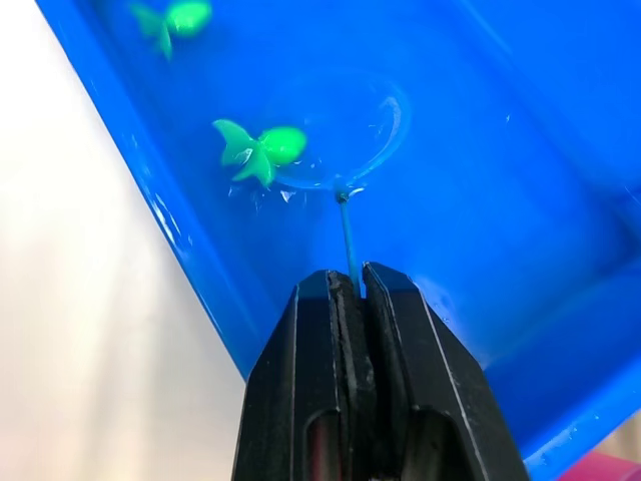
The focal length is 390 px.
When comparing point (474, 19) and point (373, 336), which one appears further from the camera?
point (474, 19)

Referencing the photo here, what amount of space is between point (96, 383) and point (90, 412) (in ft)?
0.04

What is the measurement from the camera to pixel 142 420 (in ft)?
0.52

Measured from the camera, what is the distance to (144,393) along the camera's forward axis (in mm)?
160

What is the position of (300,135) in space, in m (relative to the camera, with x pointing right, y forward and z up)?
(-0.008, 0.170, 0.044)

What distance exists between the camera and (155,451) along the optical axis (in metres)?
0.15

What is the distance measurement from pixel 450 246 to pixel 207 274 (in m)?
0.11

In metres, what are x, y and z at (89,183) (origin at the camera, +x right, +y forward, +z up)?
(-0.108, 0.182, 0.025)

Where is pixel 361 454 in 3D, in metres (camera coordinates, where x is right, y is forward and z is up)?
(0.006, 0.061, -0.034)

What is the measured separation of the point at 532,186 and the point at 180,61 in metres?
0.18

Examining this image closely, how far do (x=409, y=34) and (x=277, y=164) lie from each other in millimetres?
107

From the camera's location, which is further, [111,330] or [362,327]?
[111,330]

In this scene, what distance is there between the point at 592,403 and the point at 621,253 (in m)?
0.11

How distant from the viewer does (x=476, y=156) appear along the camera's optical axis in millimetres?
188

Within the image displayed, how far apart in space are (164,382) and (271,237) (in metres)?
0.07

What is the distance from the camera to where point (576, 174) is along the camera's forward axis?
0.19 metres

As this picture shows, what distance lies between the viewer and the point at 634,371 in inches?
4.21

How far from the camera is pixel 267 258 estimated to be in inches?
6.46

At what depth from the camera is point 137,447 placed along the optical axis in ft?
0.51

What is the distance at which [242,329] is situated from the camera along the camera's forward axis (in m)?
0.11
